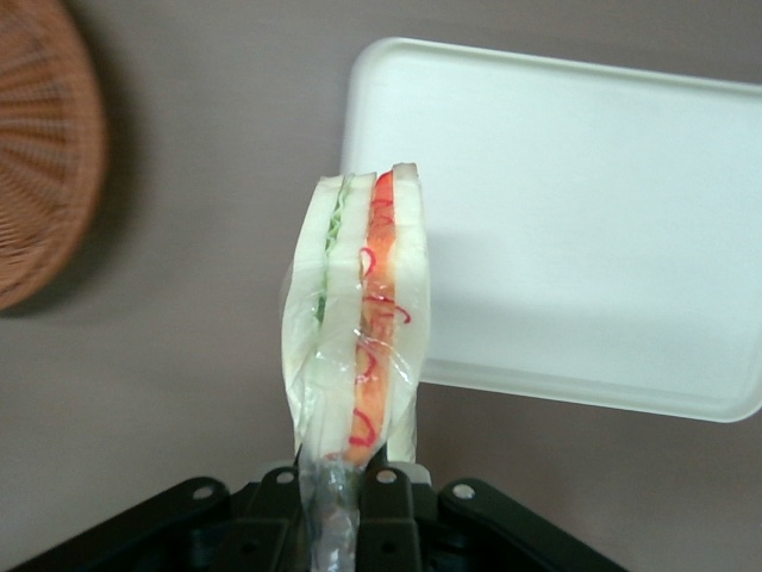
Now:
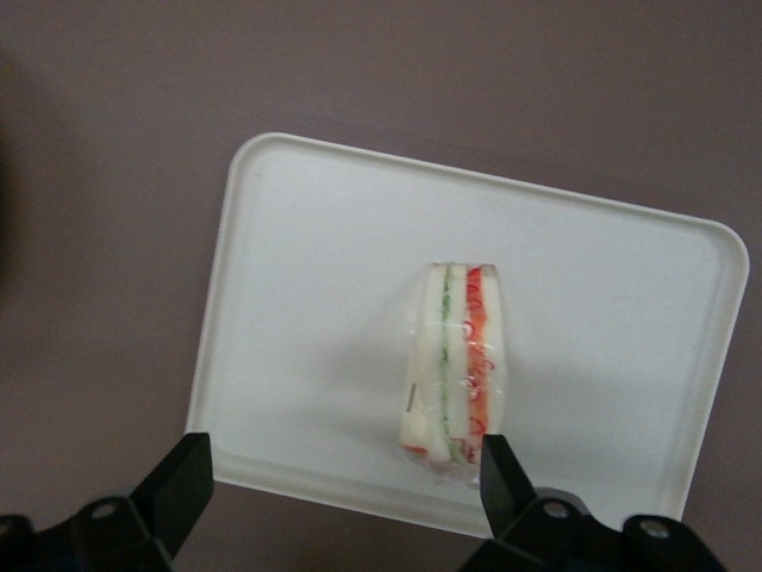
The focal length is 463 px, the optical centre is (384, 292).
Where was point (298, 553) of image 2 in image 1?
[429, 430]
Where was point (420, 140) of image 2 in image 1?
[534, 36]
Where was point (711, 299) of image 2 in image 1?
out of view
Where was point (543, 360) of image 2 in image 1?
[650, 242]
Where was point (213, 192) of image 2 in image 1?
[335, 103]
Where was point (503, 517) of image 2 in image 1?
on the gripper
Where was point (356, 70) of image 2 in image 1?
out of view
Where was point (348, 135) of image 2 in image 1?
[463, 36]
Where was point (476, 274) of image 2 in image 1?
moved
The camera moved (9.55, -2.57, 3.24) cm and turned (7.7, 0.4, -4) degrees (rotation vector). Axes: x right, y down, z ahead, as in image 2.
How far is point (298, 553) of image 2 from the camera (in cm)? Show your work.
Same point in image 1: (429, 430)
Lens distortion: small
With the camera's turn undone = (429, 430) rotated by (-7.7, -0.4, 4) degrees = (416, 504)
Parallax in x = 416 - 298 = 118 px
Pixels from centre = 416 - 384 = 32 px
Depth = (focal length * move right - pixels from centre * move ahead) / parallax = (463 * 9.55 - 32 * 3.24) / 118 = (4421.65 - 103.68) / 118 = 4317.97 / 118 = 36.6 cm
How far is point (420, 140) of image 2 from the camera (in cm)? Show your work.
Same point in image 1: (534, 36)
Lens distortion: small
With the camera's turn undone = (534, 36) rotated by (-7.7, -0.4, 4) degrees = (536, 122)
Parallax in x = 536 - 420 = 116 px
Pixels from centre = 536 - 384 = 152 px
Depth = (focal length * move right - pixels from centre * move ahead) / parallax = (463 * 9.55 - 152 * 3.24) / 116 = (4421.65 - 492.48) / 116 = 3929.17 / 116 = 33.9 cm
